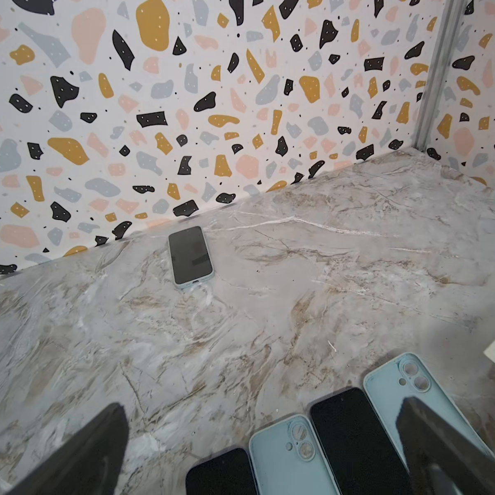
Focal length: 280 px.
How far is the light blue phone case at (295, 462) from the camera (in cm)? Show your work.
Real size ≈ 7.5 cm
Edge pixels: (256, 478), (322, 452)
Apparent size = √((322 - 256)² + (478 - 452)²) = 71 px
Depth = focal length · real size / apparent size = 280 · 7.5 / 71 = 29.6 cm
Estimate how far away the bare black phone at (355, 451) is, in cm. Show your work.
Real size ≈ 7.2 cm
Edge pixels: (328, 463), (388, 438)
Apparent size = √((388 - 328)² + (463 - 438)²) = 65 px
Depth = focal length · real size / apparent size = 280 · 7.2 / 65 = 31.0 cm
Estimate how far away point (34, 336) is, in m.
0.46
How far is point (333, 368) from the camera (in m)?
0.37
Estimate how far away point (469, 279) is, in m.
0.44
